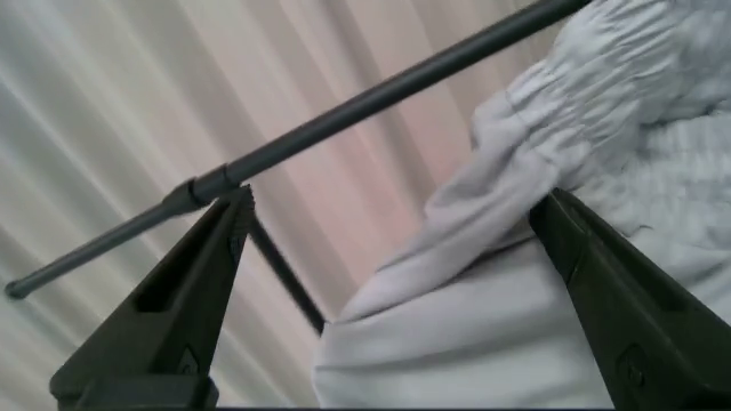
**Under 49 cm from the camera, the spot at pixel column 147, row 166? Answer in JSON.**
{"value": false}

